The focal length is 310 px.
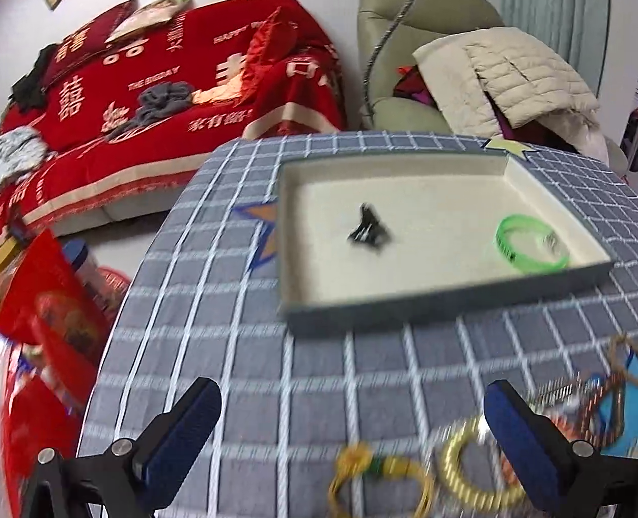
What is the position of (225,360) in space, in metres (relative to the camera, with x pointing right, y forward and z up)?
(-0.064, 0.197, -0.066)

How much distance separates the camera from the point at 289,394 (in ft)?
0.577

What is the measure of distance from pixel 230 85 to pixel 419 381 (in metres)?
1.453

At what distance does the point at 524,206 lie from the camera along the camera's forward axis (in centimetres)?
30.8

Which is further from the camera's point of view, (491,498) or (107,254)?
(107,254)

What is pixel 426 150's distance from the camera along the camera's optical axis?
0.344 meters

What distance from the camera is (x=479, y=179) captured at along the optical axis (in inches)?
13.87

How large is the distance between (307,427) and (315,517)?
0.176 ft

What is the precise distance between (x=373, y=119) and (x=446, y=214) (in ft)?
2.059

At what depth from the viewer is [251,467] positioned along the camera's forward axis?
14.3 centimetres

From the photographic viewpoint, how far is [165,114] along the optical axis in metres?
1.094

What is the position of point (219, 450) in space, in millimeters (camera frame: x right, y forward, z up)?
(-60, 150, -108)

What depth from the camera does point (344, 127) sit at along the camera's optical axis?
0.928 meters

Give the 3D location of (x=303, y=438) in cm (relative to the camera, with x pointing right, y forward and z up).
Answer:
(-1.0, 15.4, -9.9)

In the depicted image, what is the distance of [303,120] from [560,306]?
0.865m

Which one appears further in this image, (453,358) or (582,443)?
(453,358)

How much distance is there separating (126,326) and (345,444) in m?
0.197

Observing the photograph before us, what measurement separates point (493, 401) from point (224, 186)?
0.368 meters

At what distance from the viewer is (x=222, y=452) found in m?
0.150

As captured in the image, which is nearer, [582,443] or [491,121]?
[582,443]

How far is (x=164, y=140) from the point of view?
0.984 meters

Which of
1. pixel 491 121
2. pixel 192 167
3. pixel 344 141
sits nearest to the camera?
pixel 344 141

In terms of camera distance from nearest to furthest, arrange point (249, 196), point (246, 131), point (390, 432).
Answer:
point (390, 432)
point (249, 196)
point (246, 131)
